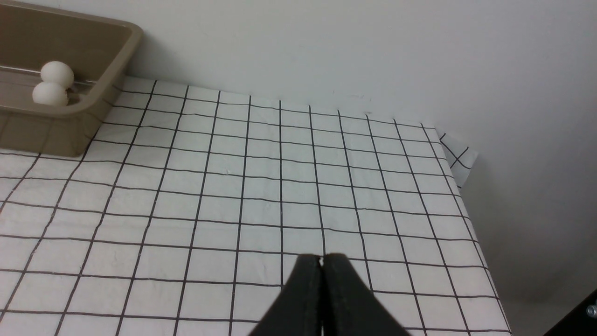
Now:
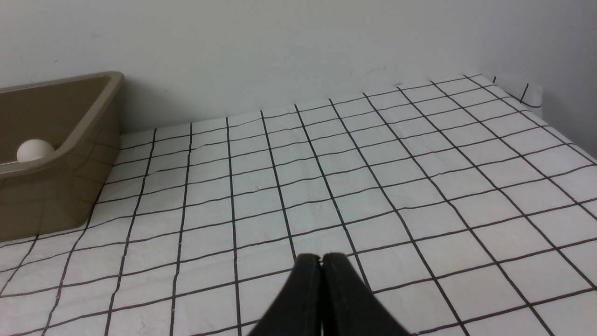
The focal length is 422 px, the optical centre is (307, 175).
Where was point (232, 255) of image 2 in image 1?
[192, 224]
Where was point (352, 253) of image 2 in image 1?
[280, 252]
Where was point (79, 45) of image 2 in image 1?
out of view
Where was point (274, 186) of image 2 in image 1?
[240, 175]
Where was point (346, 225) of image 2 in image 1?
[283, 228]
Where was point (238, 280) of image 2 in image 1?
[192, 246]
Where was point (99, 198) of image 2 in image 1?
[96, 135]
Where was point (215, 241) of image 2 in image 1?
[182, 208]
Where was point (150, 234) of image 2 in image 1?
[133, 184]
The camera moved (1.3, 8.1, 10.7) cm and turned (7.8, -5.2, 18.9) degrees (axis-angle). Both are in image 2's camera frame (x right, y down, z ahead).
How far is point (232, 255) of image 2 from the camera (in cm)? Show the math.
Same point in image 1: (192, 224)
Lens distortion: small
Without the rotation = (192, 224) rotated by (-7.8, 5.2, -18.9) degrees = (260, 310)
Parallax in y = 310 − 255 = 55 px
Pixels from centre = 310 − 175 = 135 px
Depth = (focal length × move down − pixels from centre × move ahead) / parallax = (422 × 8.1 − 135 × 10.7) / 55 = (3418.2 − 1444.5) / 55 = 1973.7 / 55 = 35.9 cm
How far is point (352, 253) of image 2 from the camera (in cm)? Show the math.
Same point in image 1: (280, 252)
Lens distortion: small
Without the rotation = (280, 252) rotated by (-7.8, 5.2, -18.9) degrees = (354, 311)
Parallax in y = 311 − 253 = 58 px
Pixels from centre = 311 − 175 = 136 px
Depth = (focal length × move down − pixels from centre × move ahead) / parallax = (422 × 8.1 − 136 × 10.7) / 58 = (3418.2 − 1455.2) / 58 = 1963 / 58 = 33.8 cm
